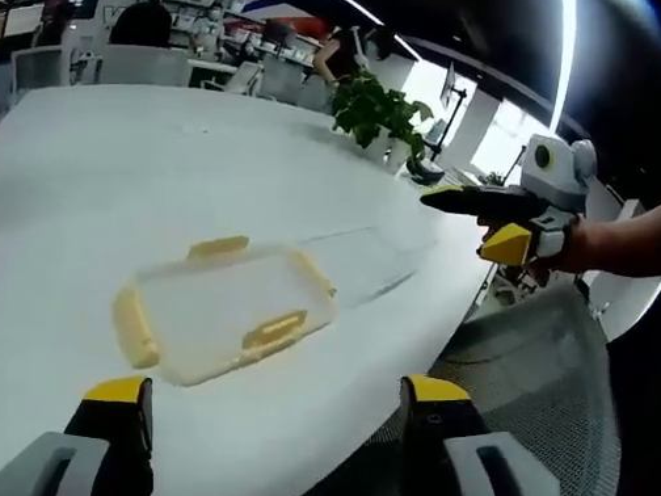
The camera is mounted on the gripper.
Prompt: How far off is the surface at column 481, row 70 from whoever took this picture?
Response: about 439.8 cm

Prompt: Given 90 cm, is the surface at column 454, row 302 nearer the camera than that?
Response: yes

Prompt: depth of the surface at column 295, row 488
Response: about 12.5 cm

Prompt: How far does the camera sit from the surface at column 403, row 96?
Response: about 85.7 cm

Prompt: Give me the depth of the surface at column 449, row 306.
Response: about 37.7 cm

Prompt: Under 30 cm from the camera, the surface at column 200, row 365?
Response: yes

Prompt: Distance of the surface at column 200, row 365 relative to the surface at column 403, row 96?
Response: about 99.1 cm

